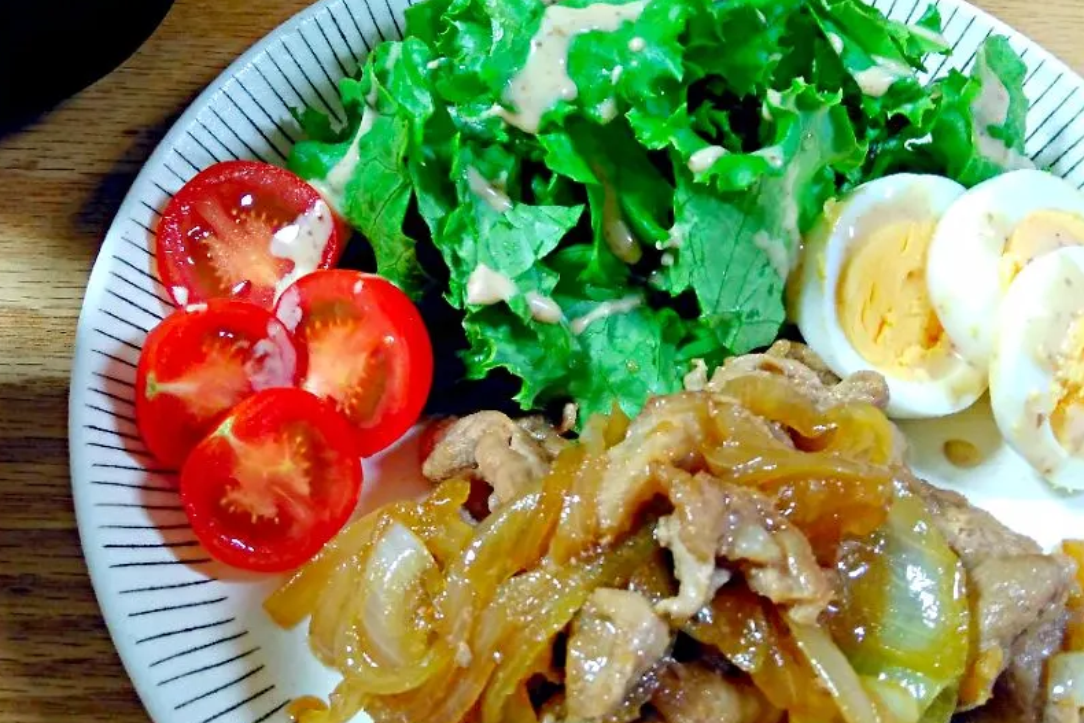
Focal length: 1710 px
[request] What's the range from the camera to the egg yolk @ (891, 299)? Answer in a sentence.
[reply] In camera coordinates, the egg yolk @ (891, 299) has a depth of 0.344 meters.
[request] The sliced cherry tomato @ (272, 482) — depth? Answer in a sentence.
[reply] Relative to the camera, the sliced cherry tomato @ (272, 482) sits at a depth of 0.319 meters.
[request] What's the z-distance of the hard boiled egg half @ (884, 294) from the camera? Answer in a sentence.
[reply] The hard boiled egg half @ (884, 294) sits 0.344 meters from the camera.
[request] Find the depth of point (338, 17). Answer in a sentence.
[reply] Along the camera's viewing axis, point (338, 17) is 0.365 meters out.
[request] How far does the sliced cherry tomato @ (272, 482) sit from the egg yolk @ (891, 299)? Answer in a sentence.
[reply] A straight line from the egg yolk @ (891, 299) to the sliced cherry tomato @ (272, 482) would be 0.129 meters long.
